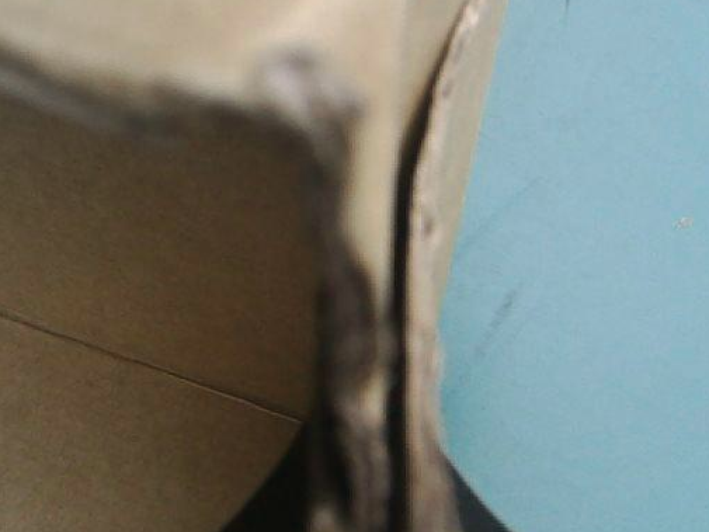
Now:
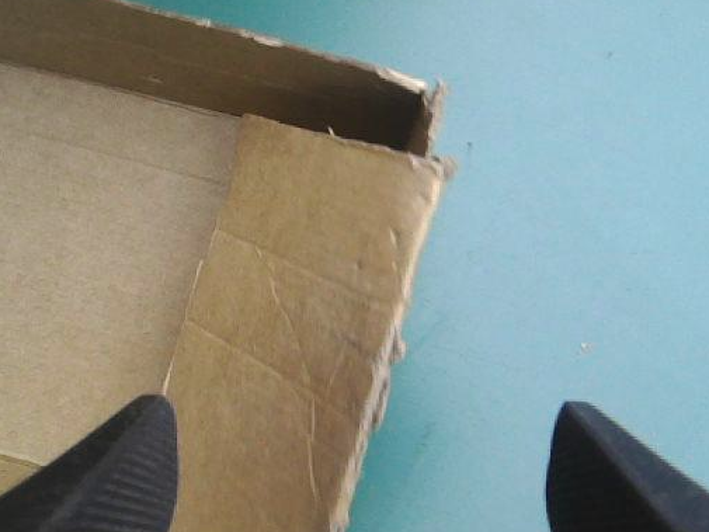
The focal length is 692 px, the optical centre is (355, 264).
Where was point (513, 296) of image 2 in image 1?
[608, 162]
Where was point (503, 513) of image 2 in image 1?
[582, 391]
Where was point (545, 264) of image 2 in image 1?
[647, 129]
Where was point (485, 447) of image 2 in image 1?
[567, 321]
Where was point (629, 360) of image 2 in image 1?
out of view
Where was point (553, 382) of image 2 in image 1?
[647, 257]
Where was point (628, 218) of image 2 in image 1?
out of view
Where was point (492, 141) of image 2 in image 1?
out of view
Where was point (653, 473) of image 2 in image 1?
on the gripper
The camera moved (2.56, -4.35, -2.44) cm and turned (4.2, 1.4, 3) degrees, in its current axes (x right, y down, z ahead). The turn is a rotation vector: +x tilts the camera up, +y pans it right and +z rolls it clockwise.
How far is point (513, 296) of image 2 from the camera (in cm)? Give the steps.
Same point in image 1: (608, 162)
Lens distortion: small
Without the rotation = (608, 162) rotated by (-4.2, -1.4, -3) degrees = (583, 202)
Disparity in y = 202 - 296 = -94 px
Pixels from centre = 202 - 264 = -62 px
Depth = (focal length × move down - pixels from centre × move ahead) / disparity = (692 × (-4.35) - (-62) × (-2.44)) / (-94) = (-3010.2 - 151.28) / (-94) = -3161.48 / (-94) = 33.6 cm
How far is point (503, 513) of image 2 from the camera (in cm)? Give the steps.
Same point in image 1: (582, 391)
Lens distortion: small
Without the rotation = (582, 391) rotated by (-4.2, -1.4, -3) degrees = (575, 431)
Disparity in y = 431 - 513 = -82 px
Pixels from centre = 431 - 264 = 167 px
Depth = (focal length × move down - pixels from centre × move ahead) / disparity = (692 × (-4.35) - 167 × (-2.44)) / (-82) = (-3010.2 - (-407.48)) / (-82) = -2602.72 / (-82) = 31.7 cm
